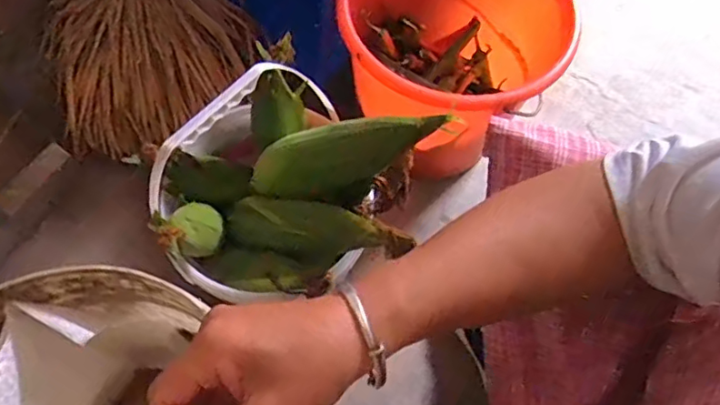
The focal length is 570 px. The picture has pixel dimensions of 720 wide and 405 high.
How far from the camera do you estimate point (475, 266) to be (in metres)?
0.32

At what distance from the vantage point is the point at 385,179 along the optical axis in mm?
594

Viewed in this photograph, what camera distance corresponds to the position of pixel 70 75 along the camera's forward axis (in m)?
0.86

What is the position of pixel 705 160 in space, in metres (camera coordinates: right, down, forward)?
(0.190, -0.023, 0.311)

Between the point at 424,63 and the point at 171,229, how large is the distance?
49.7 centimetres

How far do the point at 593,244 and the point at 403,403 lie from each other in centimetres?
50.7

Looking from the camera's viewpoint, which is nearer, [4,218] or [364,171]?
[364,171]

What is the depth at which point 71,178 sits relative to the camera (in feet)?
2.74

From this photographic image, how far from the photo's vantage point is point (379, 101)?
698 mm

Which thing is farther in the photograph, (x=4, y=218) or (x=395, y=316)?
(x=4, y=218)

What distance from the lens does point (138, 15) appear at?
87.3 centimetres

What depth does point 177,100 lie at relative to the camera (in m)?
0.88

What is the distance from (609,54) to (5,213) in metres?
1.01

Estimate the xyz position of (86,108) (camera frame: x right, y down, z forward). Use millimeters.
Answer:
(-413, -142, 856)

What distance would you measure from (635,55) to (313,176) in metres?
0.72

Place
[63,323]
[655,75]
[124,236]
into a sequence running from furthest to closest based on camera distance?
[655,75]
[124,236]
[63,323]

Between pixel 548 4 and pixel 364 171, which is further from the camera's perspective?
pixel 548 4

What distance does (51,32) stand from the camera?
0.88m

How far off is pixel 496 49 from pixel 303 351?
28.56 inches

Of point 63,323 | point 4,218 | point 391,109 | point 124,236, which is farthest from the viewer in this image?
point 124,236

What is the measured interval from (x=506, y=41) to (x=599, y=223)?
2.016 ft

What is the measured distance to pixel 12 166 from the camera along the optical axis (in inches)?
31.66

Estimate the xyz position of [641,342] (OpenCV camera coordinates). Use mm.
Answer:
(199, 99, 404)
